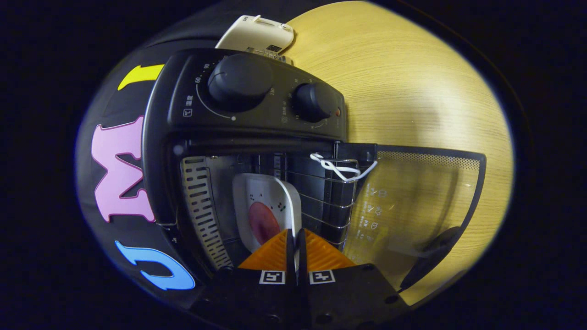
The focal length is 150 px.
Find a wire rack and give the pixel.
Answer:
(328, 201)

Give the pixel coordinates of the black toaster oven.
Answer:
[247,119]

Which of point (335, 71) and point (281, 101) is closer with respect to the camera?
point (281, 101)

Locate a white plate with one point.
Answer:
[257, 192]

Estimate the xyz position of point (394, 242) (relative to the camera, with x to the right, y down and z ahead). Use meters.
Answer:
(0.112, 0.100, 0.119)

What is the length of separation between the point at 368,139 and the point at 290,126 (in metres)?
0.095

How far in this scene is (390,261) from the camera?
11.6cm

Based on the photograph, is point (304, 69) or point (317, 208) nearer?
point (317, 208)

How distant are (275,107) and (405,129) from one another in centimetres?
13.4

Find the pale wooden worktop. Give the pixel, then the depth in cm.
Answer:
(403, 82), 11.2 cm

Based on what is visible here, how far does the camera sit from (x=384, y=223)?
0.130 metres

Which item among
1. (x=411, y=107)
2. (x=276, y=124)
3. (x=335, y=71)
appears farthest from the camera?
(x=335, y=71)

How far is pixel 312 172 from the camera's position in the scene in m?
0.143

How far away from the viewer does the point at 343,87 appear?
0.161m

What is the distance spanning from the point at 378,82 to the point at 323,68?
9.0cm

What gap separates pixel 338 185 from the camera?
12.6 centimetres

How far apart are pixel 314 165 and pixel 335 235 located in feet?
0.280

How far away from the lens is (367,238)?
14.0 cm

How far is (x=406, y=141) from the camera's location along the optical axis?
0.122 meters

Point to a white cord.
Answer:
[340,171]

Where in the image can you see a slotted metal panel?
(202, 215)

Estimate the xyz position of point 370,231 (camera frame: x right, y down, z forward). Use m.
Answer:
(0.083, 0.084, 0.139)

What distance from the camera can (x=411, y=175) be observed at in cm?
12.0
